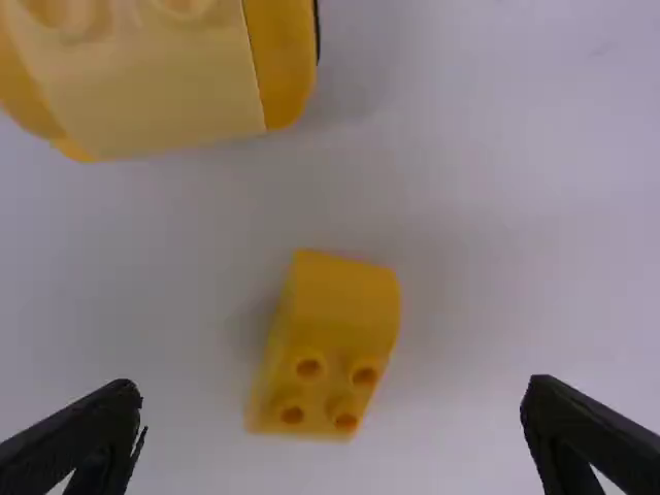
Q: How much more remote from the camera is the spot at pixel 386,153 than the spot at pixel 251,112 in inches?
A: Around 1.5 inches.
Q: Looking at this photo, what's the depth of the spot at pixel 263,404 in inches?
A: Around 4.2 inches.
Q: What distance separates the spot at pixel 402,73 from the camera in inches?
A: Around 3.9 inches.
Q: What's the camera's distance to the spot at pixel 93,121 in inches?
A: Around 2.5 inches.
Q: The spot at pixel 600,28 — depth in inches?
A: Around 4.1 inches.
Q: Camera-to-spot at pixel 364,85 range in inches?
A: Around 3.9 inches.
